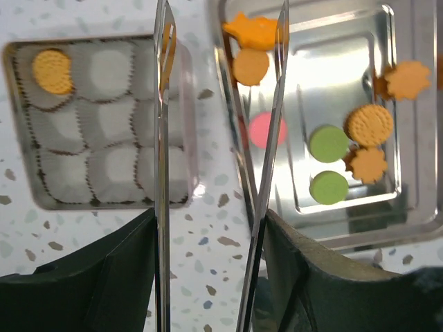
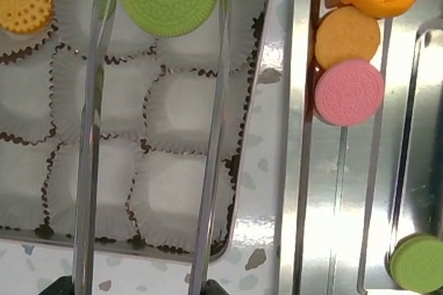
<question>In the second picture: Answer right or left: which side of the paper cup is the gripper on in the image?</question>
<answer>right</answer>
